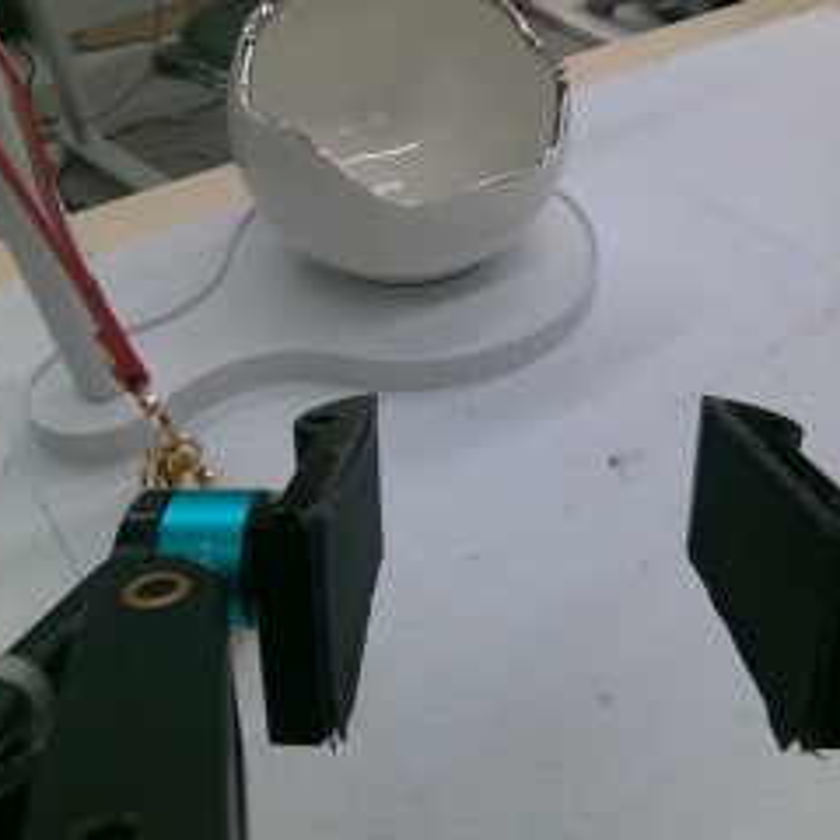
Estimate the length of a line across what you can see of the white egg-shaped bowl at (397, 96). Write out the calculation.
Actual span ≈ 12.6 cm
Edge pixels: (232, 141), (565, 141)
Span in pixels = 565 - 232 = 333 px
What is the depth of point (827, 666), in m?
0.073
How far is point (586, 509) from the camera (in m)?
0.259
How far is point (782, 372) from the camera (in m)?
0.307
